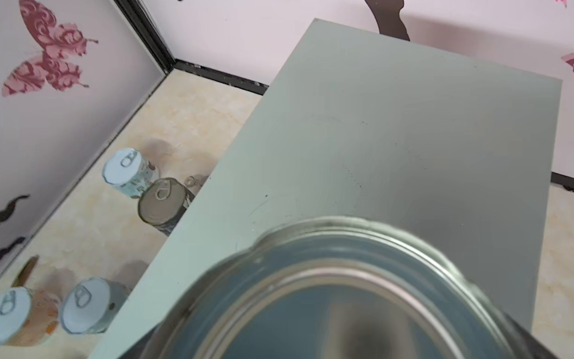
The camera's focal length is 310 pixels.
Find the distance between the spot at pixel (247, 88) and the camera. Use cm. Number only.
=> 75.0
Does the camera see the spot at pixel (367, 134) at a greater distance than the spot at pixel (342, 60)? (Y/N)
=> N
Let me know whether the spot at pixel (318, 61) is farther from the camera than 60 cm. (Y/N)
=> N
For my depth test, please say which of the spot at pixel (231, 96) and the spot at pixel (493, 291) is the farther object.
=> spot at pixel (231, 96)
From the spot at pixel (318, 61), how far is the spot at pixel (242, 243) (cm)? Number only.
=> 14.9
Checking: how far is the spot at pixel (242, 243) from my camera right now (cm)? Number only.
=> 20.3
In the actual world, the spot at pixel (493, 291) is how far from the spot at pixel (247, 88) (cm)? Number only.
=> 67.7
